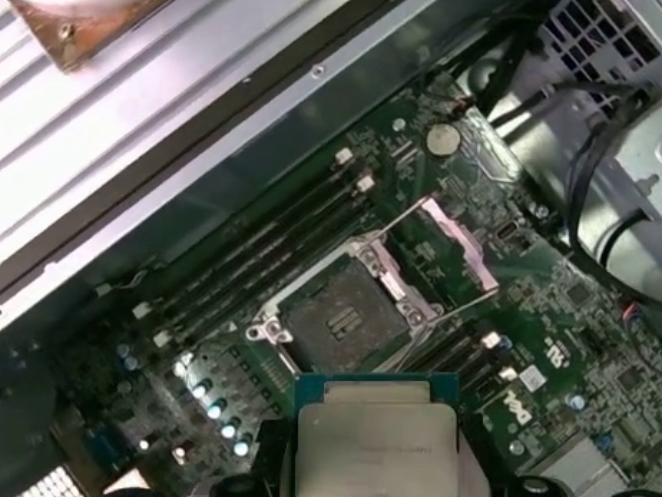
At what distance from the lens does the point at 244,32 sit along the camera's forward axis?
0.369m

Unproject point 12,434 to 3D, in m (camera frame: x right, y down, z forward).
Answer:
(-0.144, 0.084, 0.262)

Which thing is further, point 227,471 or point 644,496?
point 227,471

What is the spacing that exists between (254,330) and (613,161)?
21.7cm

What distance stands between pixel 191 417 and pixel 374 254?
0.146m

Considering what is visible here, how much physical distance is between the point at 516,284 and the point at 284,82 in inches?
8.24

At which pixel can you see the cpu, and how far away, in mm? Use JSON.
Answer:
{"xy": [377, 459], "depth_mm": 151}

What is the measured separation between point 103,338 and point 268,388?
10.4cm

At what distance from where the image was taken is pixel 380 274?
0.338 metres

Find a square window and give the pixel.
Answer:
[452, 245]

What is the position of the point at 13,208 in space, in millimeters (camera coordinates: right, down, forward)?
(-207, -26, 373)

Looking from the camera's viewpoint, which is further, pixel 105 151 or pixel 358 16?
pixel 105 151

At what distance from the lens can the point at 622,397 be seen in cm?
33.8

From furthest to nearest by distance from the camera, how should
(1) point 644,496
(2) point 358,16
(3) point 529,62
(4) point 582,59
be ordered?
(3) point 529,62, (4) point 582,59, (2) point 358,16, (1) point 644,496

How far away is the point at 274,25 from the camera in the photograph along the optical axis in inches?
14.51

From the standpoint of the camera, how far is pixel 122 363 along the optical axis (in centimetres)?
34.2

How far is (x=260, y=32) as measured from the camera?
0.369m

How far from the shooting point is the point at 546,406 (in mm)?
339

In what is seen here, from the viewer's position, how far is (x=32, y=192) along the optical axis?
37.3cm
